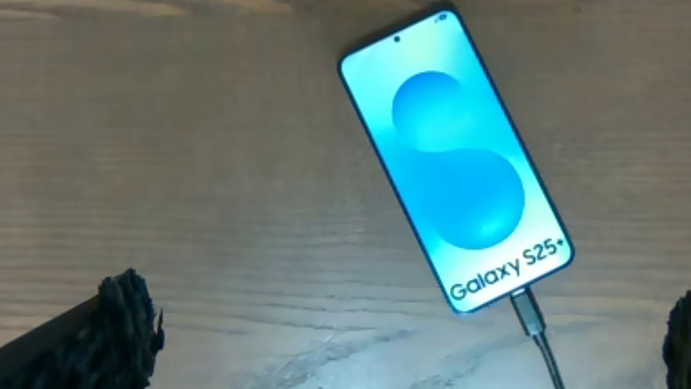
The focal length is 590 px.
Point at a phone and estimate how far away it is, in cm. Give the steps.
Location: (416, 80)
Endpoints: (390, 29), (518, 289)
Apparent size = √((518 - 390)² + (289 - 29)²) = 290 px
Actual size ≈ 15.9 cm
Distance = focal length × actual size / apparent size = 590 × 15.9 / 290 = 32.3 cm
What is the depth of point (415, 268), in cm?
32.7
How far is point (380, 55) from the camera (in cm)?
32.8
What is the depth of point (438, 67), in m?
0.327
